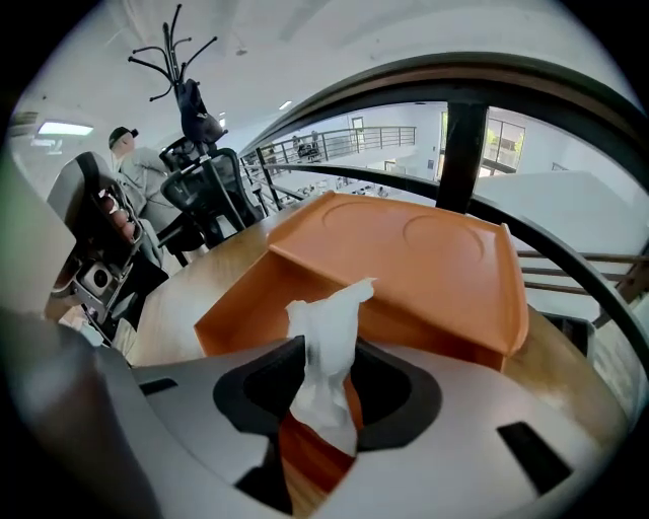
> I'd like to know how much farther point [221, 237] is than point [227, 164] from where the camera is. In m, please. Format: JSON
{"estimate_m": 0.177}
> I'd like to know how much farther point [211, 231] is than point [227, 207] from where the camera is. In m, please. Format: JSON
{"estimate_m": 0.199}
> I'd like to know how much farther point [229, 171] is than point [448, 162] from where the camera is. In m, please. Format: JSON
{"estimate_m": 0.552}
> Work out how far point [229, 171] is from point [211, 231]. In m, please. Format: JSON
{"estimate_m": 0.382}
